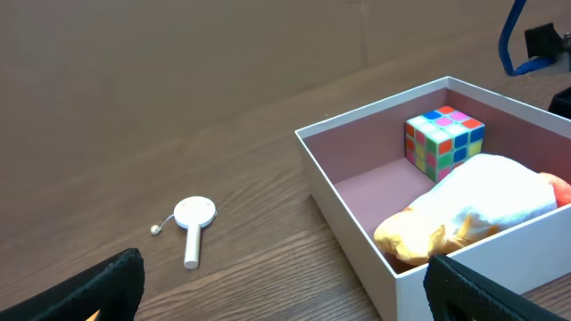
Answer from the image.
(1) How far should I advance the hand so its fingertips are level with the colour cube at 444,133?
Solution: Close to 8.4 inches.
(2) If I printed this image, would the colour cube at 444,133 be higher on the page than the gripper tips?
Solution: Yes.
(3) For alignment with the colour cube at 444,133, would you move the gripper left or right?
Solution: Right, as far as I can tell.
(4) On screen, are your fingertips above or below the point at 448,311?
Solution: In the shot, the fingertips are above the point at 448,311.
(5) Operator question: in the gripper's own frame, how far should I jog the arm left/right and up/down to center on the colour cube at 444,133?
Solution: Move 6.5 inches right and 1.4 inches down.
